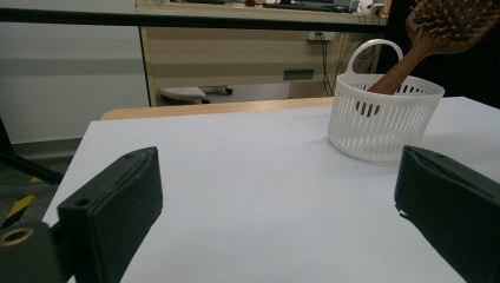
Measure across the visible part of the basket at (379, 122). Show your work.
Physical size: about 12.7 cm
Opposite edges: (336, 81), (426, 126)
Size in the image = sqrt((426 - 336)^2 + (126 - 81)^2) = 101 px
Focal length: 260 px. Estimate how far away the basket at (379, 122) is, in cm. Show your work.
Distance from the camera = focal length * physical size / size in the image = 260 * 12.7 / 101 = 32.7 cm
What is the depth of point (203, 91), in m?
2.130
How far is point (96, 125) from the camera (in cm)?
37.8
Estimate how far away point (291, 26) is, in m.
1.147
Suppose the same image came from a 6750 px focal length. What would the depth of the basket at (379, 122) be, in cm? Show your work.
Distance from the camera = focal length * physical size / size in the image = 6750 * 12.7 / 101 = 848.8 cm
